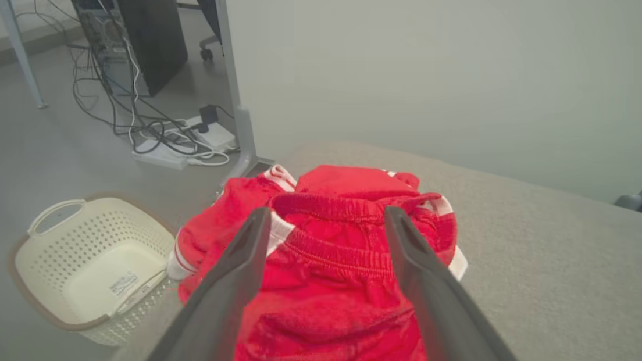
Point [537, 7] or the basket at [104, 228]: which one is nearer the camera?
Point [537, 7] is closer.
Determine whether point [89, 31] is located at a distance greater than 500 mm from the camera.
Yes.
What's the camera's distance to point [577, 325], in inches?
Its depth is about 8 in.
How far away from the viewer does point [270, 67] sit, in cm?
66 cm, roughly.
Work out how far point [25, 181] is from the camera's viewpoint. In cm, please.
Close to 89 cm.
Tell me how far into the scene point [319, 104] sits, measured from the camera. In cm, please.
69 cm.
